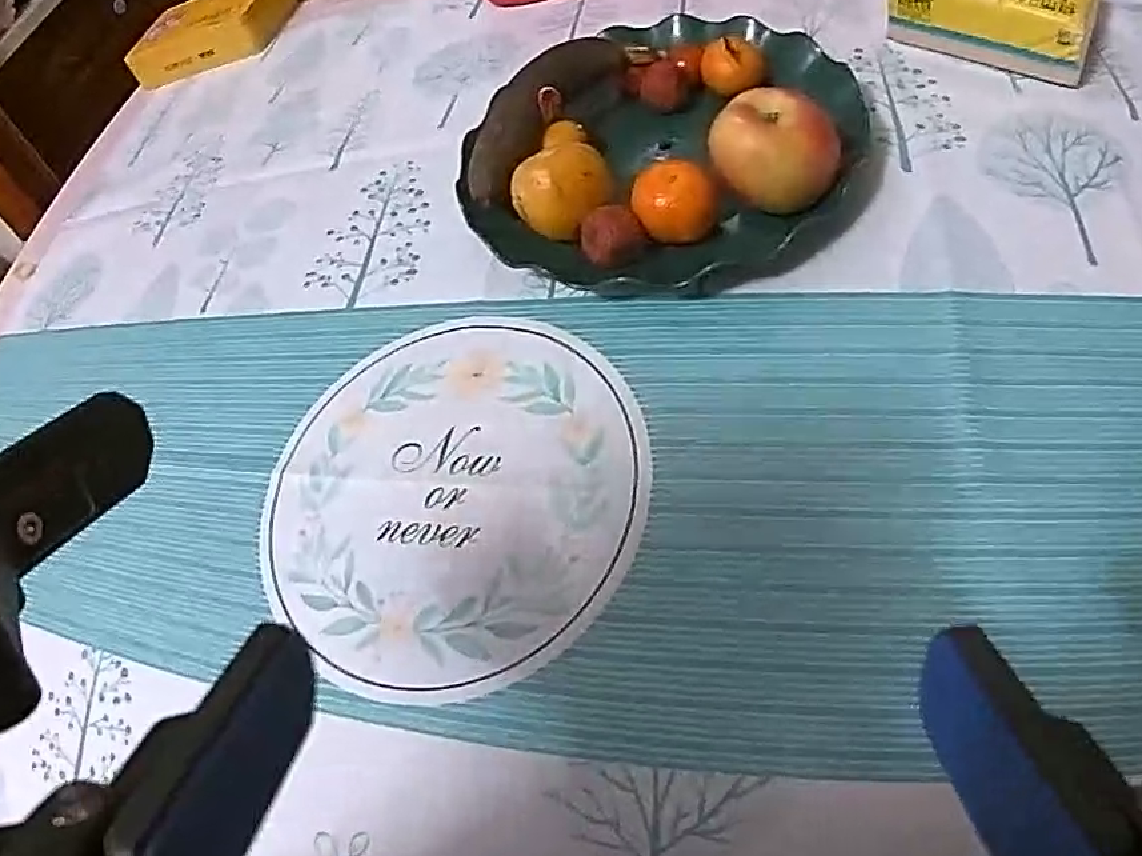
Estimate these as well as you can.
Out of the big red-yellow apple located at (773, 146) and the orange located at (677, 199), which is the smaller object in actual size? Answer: The orange.
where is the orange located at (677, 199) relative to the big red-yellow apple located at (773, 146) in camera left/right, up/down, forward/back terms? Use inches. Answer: Left 1.8 inches, down 0.9 inches, forward 1.0 inches.
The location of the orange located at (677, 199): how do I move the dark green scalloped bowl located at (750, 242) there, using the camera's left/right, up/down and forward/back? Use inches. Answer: Left 1.5 inches, up 0.8 inches, back 0.3 inches.
